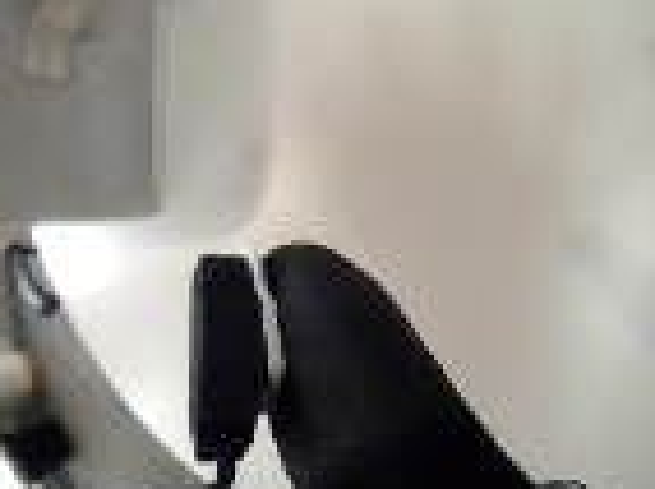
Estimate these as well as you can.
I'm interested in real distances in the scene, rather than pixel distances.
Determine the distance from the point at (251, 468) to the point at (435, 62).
around 324 millimeters
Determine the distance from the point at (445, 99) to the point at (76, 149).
around 243 millimeters
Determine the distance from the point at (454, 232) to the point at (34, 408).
around 2701 millimeters
